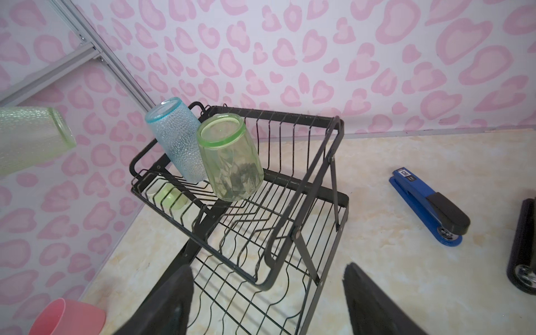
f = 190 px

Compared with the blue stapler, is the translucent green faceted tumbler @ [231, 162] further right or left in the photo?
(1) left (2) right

(1)

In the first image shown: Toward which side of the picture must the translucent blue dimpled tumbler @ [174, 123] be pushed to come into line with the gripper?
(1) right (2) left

(1)

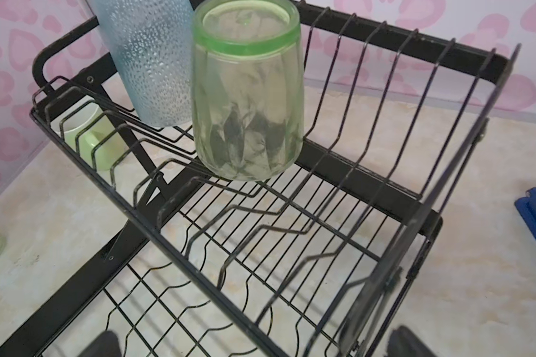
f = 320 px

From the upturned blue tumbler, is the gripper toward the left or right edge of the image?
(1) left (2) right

(2)

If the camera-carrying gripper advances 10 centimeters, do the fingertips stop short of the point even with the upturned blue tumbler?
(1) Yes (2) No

(1)

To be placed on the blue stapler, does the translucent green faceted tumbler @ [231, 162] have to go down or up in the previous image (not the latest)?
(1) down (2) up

(1)

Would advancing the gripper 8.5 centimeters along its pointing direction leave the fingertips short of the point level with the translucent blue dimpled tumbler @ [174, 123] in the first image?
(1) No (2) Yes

(2)

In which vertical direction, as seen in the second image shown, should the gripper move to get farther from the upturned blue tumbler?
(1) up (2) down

(2)

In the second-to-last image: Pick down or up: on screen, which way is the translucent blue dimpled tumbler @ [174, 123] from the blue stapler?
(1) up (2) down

(1)

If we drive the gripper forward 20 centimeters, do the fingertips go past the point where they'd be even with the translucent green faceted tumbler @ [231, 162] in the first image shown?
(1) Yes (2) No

(1)

